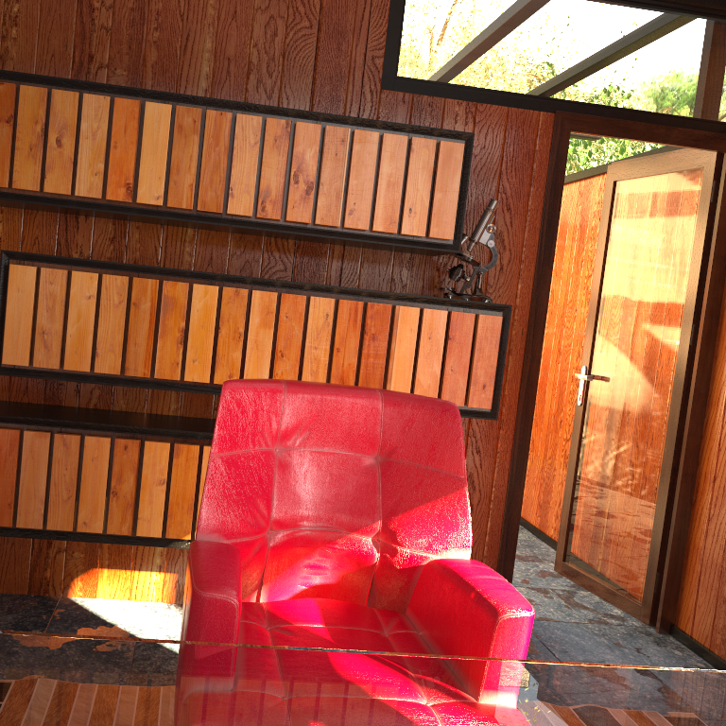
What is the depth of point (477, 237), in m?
2.789
